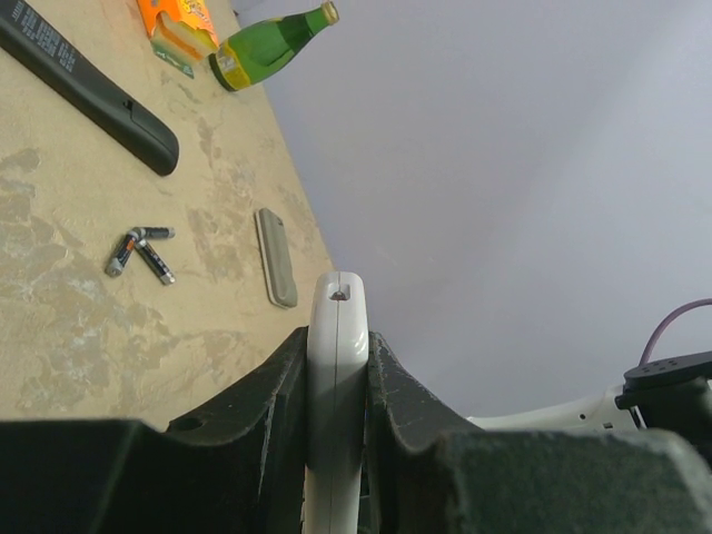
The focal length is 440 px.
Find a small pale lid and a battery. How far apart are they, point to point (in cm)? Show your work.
Small pale lid: at (332, 21), depth ≈ 57.8 cm
Battery: at (147, 253), depth ≈ 34.2 cm
Difference in the image plane ≈ 34.5 cm
Depth difference = 57.8 − 34.2 = 23.6 cm
Distance = √(difference in the image plane² + depth difference²) = √(34.5² + 23.6²) = 41.8 cm
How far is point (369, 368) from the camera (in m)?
0.111
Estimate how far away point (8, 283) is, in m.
0.240
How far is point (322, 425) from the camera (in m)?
0.116
